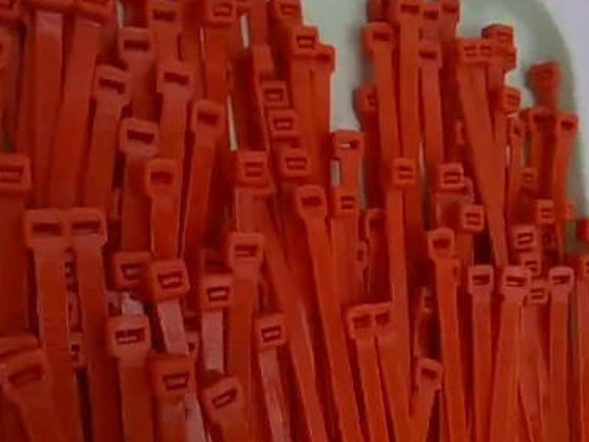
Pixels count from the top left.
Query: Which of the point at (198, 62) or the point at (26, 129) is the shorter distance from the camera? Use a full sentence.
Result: Of the point at (198, 62) and the point at (26, 129), nearest the camera position is the point at (26, 129).
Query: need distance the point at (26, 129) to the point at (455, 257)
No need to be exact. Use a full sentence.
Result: distance from the point at (26, 129) to the point at (455, 257) is roughly 12 centimetres
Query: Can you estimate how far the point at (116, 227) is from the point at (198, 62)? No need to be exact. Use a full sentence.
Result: The Euclidean distance from the point at (198, 62) to the point at (116, 227) measures 5 centimetres.
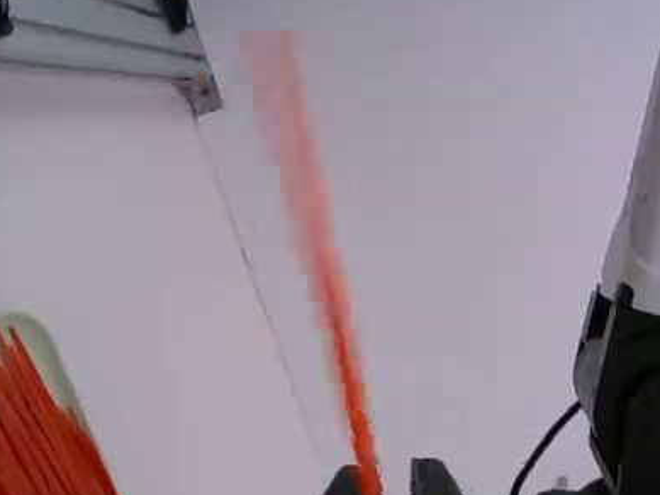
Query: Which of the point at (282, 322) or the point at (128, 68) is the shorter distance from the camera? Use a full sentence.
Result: Of the point at (282, 322) and the point at (128, 68), nearest the camera position is the point at (128, 68).
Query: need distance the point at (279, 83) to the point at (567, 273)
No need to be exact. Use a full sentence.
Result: distance from the point at (279, 83) to the point at (567, 273) is roughly 41 centimetres
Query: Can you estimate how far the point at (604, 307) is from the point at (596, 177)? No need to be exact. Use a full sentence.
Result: The Euclidean distance from the point at (596, 177) to the point at (604, 307) measures 51 centimetres.
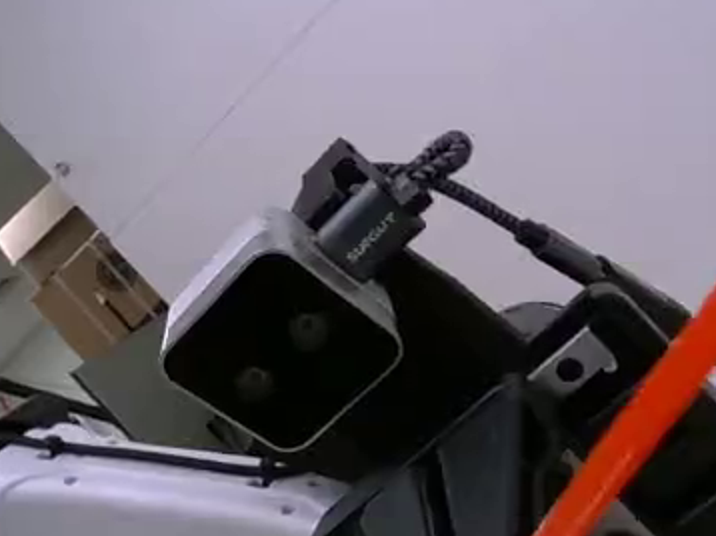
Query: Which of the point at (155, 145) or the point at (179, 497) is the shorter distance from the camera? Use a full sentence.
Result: Of the point at (155, 145) and the point at (179, 497), nearest the camera position is the point at (179, 497).
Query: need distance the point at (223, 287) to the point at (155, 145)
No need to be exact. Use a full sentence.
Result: distance from the point at (223, 287) to the point at (155, 145) is roughly 66 centimetres
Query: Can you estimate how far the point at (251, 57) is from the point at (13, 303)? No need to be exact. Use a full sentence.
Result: The Euclidean distance from the point at (13, 303) to the point at (251, 57) measures 372 centimetres.
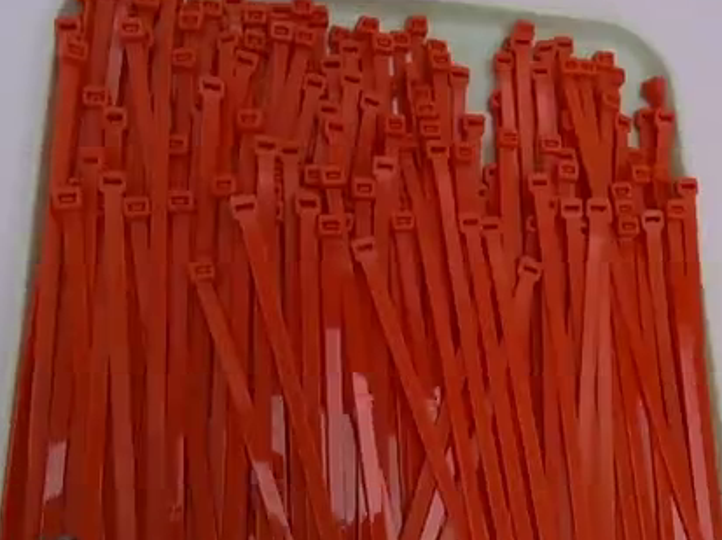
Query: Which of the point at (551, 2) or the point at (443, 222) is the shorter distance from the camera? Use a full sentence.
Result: Of the point at (551, 2) and the point at (443, 222), nearest the camera position is the point at (443, 222).
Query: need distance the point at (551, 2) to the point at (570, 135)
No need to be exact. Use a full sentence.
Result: distance from the point at (551, 2) to the point at (570, 135) is roughly 8 centimetres
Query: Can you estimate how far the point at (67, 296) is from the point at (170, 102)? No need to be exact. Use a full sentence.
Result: The Euclidean distance from the point at (170, 102) to the point at (67, 296) measures 8 centimetres.
